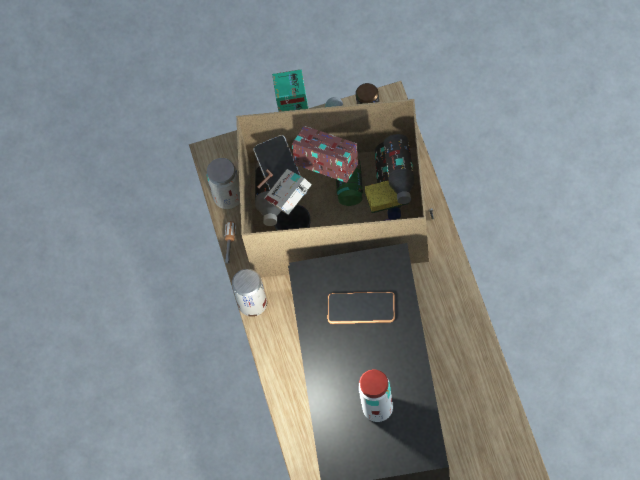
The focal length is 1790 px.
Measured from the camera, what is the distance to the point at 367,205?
4131 mm

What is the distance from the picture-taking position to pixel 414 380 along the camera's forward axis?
3756 mm

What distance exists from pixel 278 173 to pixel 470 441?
733 mm

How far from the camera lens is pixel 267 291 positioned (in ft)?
13.323

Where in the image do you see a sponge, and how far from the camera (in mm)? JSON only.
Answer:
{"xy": [381, 197], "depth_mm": 3992}

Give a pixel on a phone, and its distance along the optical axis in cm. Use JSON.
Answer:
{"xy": [361, 307], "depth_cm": 383.0}

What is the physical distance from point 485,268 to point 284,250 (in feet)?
4.069

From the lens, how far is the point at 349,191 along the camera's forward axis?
4.086 meters

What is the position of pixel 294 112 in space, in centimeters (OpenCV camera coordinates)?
(-5.7, -28.5, 400.7)

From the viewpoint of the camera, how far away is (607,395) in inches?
191.97

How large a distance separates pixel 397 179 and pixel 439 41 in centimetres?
154.6

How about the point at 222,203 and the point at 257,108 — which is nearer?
the point at 222,203

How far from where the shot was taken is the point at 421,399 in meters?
3.737

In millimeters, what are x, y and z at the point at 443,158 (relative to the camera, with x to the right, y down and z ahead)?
(361, -238, 5236)

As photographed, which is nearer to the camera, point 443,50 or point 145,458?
point 145,458

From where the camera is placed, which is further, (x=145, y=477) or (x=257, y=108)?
(x=257, y=108)

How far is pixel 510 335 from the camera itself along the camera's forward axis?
4976mm

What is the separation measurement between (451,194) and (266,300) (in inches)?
50.63

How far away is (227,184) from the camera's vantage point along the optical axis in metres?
4.057
